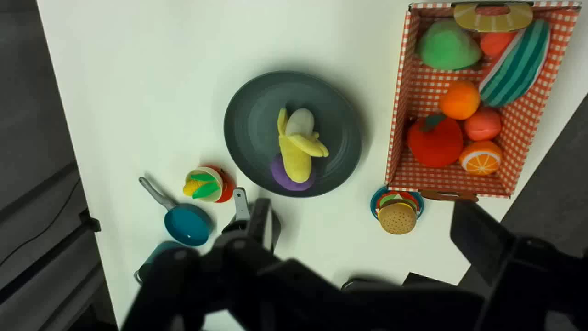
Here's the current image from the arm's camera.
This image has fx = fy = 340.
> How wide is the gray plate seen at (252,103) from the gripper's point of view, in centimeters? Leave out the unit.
26.0
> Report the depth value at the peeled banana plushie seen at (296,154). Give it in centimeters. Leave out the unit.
56.1
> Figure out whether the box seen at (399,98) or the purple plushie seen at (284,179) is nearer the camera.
box
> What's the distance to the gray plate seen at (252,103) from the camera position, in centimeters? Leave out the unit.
61.5
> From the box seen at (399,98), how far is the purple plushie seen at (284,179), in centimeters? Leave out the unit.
24.9
